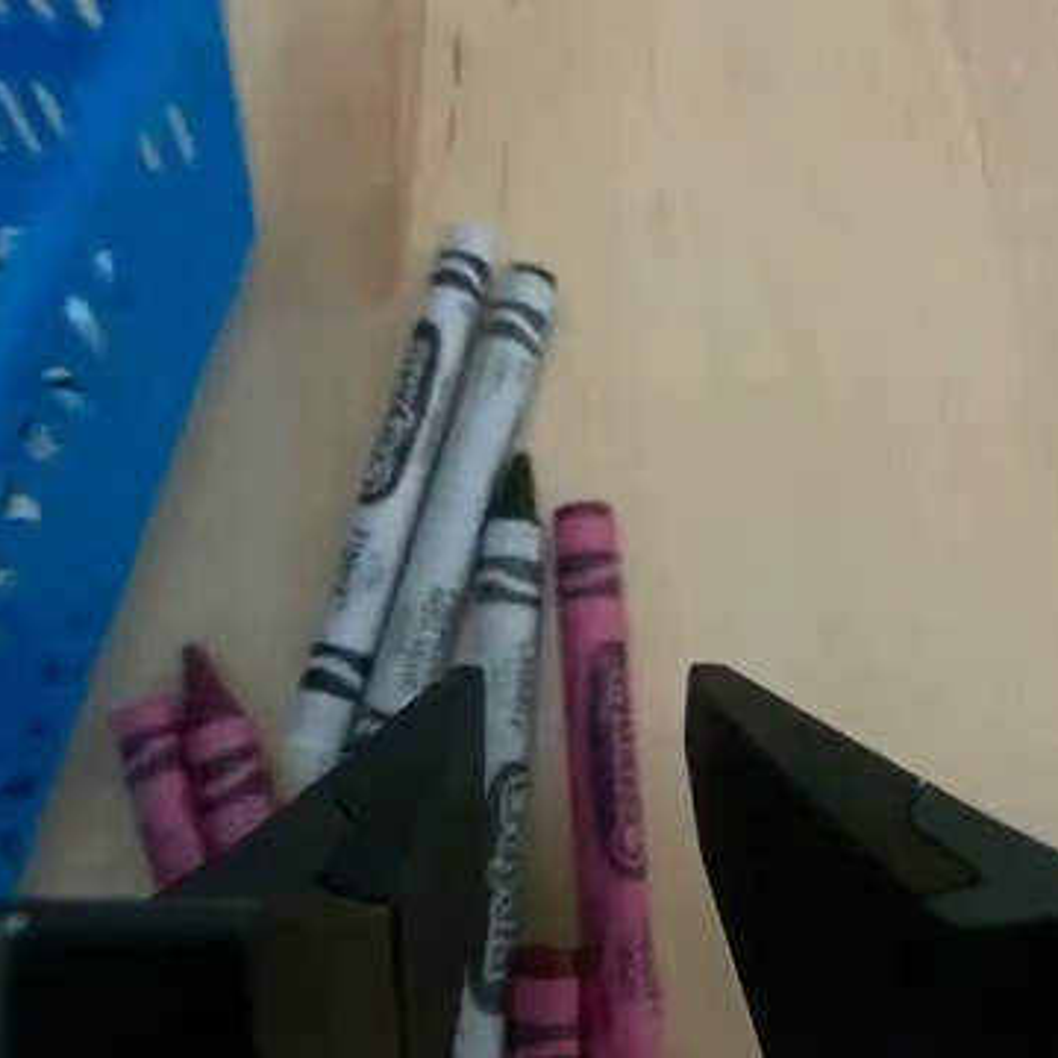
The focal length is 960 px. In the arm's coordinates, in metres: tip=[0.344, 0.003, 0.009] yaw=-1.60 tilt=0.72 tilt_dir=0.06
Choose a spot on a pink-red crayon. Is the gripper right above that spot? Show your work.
Pink-red crayon: at (598, 721)
Spot straight below the gripper: (592, 717)
Gap right in the picture ≈ 0.001 m
Gap up in the picture ≈ 0.000 m
Picture right, in the arm's axes = (cos(yaw), sin(yaw)) = (cos(-1.60), sin(-1.60)) = (-0.029, -1.000)
Picture up, in the arm's axes = (-sin(yaw), cos(yaw)) = (1.000, -0.029)
Move = gap right * picture right + gap up * picture up = 0.001 * (-0.029, -1.000) + 0.000 * (1.000, -0.029) = (0.000, -0.001) m
Target = tip + move = (0.344, 0.003) + (0.000, -0.001) = (0.344, 0.002) m
Length of the move = sqrt(0.000^2 + (-0.001)^2) = 0.001 m
Lined up (within 0.02 m)? 0.001 < 0.02, so yes
